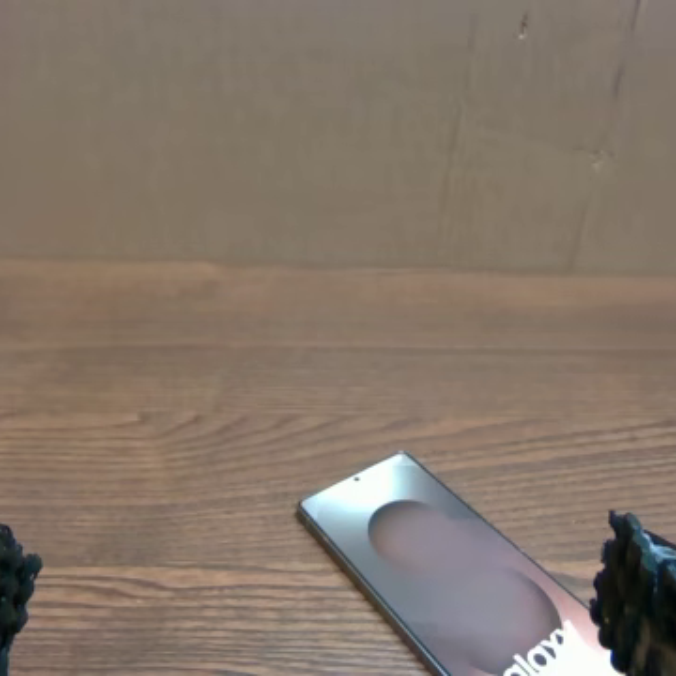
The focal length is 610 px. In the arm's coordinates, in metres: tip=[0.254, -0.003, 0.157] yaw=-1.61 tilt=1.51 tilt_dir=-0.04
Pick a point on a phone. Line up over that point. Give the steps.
Phone: pixel (477, 609)
Going straight down, the gripper lands: below the image
Gap right in the image ≈ 0.086 m
Gap up in the image ≈ 0.117 m
Image right, in the arm's axes = (cos(yaw), sin(yaw)) = (cos(-1.61), sin(-1.61)) = (-0.039, -0.999)
Image up, in the arm's axes = (-sin(yaw), cos(yaw)) = (0.999, -0.039)
Move = gap right * image right + gap up * image up = 0.086 * (-0.039, -0.999) + 0.117 * (0.999, -0.039) = (0.114, -0.090) m
New position = tip + move = (0.254, -0.003) + (0.114, -0.090) = (0.368, -0.093) m
Length of the move = sqrt(0.114^2 + (-0.090)^2) = 0.145 m
Lined up before moving (within 0.02 m)? 0.145 >= 0.02, so no
